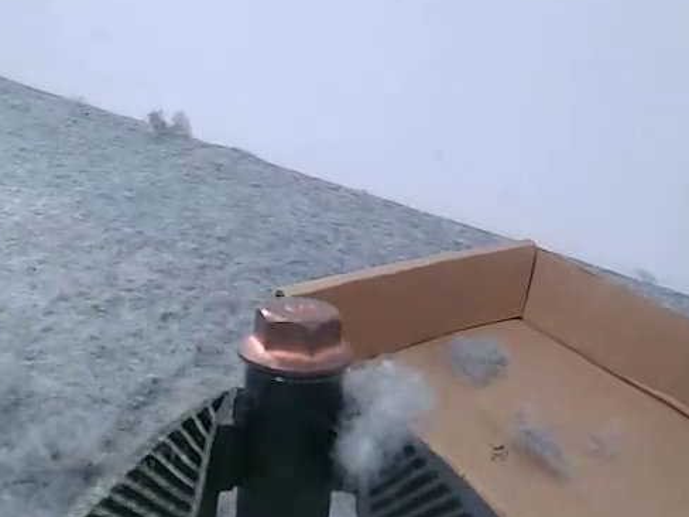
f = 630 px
- measured depth of the copper bolt at (295, 334) (millimeters): 106
- range to the fluff tuft at (379, 410) (millimeters): 107
- depth reading for the black sleeve at (285, 479) (millimeters): 110
